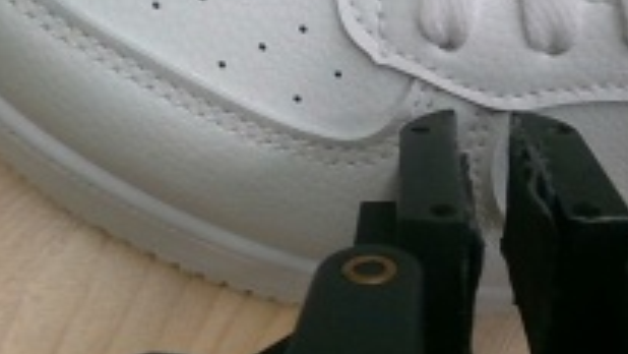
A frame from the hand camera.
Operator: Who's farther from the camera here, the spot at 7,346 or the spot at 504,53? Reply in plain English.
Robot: The spot at 7,346 is farther.
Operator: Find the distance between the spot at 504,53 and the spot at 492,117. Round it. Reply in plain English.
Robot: roughly 1 centimeter
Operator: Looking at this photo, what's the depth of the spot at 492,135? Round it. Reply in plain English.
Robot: Somewhere near 10 centimeters.
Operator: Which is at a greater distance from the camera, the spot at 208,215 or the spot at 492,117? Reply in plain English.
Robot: Probably the spot at 208,215.
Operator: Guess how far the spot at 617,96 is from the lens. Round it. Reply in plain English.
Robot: 10 centimeters from the camera.
